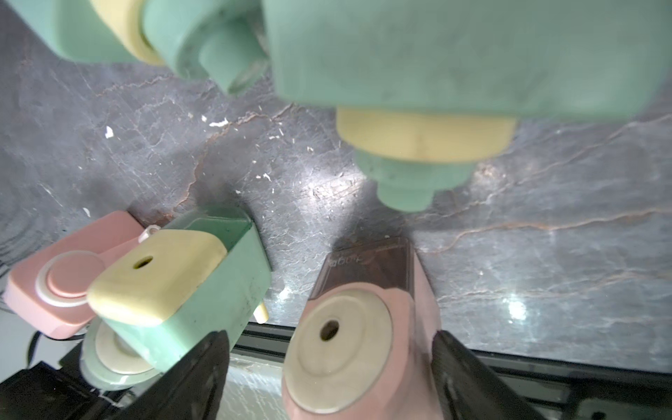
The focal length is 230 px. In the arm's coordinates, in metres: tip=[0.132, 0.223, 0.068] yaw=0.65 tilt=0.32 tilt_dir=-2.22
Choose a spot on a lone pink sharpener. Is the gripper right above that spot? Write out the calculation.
Lone pink sharpener: at (349, 345)
Going straight down, the gripper lands at: (330, 342)
Offset right in the image ~ 0.008 m
Offset up in the image ~ 0.008 m
Image right, in the arm's axes = (cos(yaw), sin(yaw)) = (cos(0.65), sin(0.65)) = (0.796, 0.605)
Image up, in the arm's axes = (-sin(yaw), cos(yaw)) = (-0.605, 0.796)
Move = offset right * image right + offset up * image up = 0.008 * (0.796, 0.605) + 0.008 * (-0.605, 0.796) = (0.002, 0.011) m
Target = tip + move = (0.132, 0.223) + (0.002, 0.011) = (0.134, 0.234) m
Distance to move = sqrt(0.002**2 + 0.011**2) = 0.011 m
Lined up (within 0.02 m)? 0.011 < 0.02, so yes
